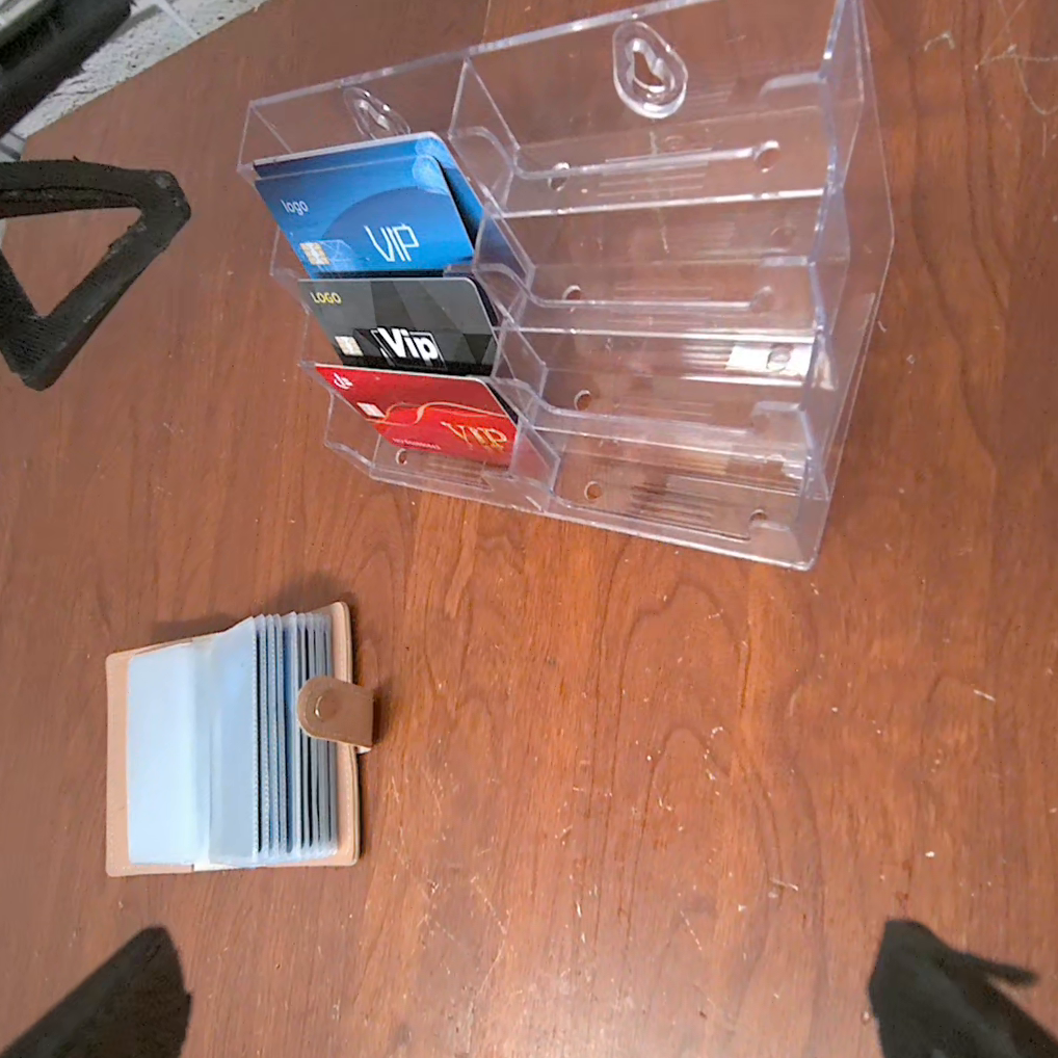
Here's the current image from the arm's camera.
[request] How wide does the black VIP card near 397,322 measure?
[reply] ~0.033 meters
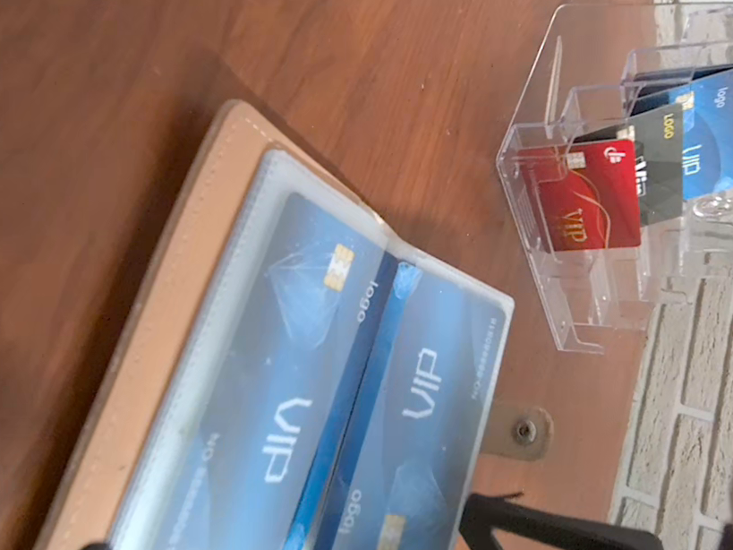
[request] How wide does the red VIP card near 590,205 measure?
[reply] ~0.049 meters
